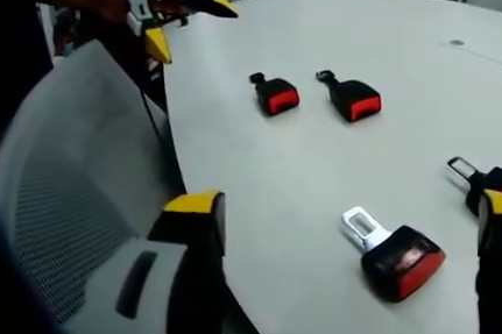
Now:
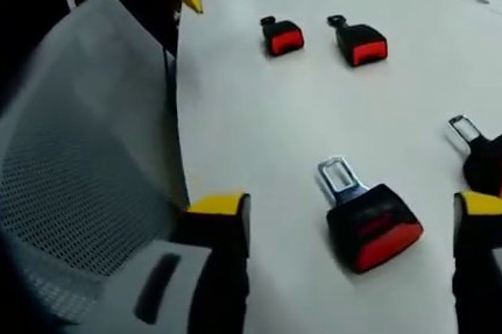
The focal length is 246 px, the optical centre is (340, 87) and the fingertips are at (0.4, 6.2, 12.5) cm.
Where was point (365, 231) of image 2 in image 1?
[398, 266]
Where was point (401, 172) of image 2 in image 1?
[413, 213]
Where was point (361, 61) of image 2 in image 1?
[358, 116]
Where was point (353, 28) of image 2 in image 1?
[345, 84]
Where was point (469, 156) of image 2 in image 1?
[470, 190]
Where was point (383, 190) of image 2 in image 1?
[406, 230]
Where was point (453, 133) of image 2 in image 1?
[453, 173]
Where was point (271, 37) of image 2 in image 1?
[269, 98]
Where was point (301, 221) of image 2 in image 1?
[334, 268]
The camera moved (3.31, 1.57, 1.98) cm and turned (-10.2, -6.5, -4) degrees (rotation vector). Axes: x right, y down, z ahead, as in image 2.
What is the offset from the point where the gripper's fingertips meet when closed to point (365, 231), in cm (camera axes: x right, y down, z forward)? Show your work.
Match in image 1: (398, 266)
Lens distortion: too large to triangulate
Depth ≈ 12.3 cm
Right of the camera ≈ 1.4 cm
Down from the camera ≈ 8.3 cm
From the fingertips = (right, down, depth) - fingertips = (1.4, 8.3, 12.3) - (0.4, 6.2, 12.5) = (1.0, 2.1, -0.2) cm
Between the fingers? no
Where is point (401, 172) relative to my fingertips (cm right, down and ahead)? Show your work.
Match in image 1: (413, 213)
Lens distortion: too large to triangulate
Depth ≈ 18.3 cm
Right of the camera ≈ 4.8 cm
Down from the camera ≈ 6.8 cm
From the fingertips = (right, down, depth) - fingertips = (4.8, 6.8, 18.3) - (0.4, 6.2, 12.5) = (4.4, 0.6, 5.8) cm
Between the fingers? no
